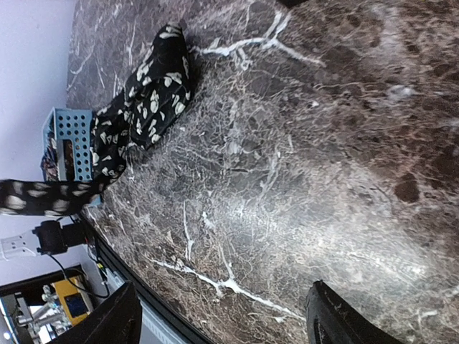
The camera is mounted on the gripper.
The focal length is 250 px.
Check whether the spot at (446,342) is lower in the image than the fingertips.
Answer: yes
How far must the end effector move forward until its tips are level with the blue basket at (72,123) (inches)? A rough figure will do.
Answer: 13
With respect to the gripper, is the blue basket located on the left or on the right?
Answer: left
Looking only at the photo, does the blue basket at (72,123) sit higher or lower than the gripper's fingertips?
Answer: higher
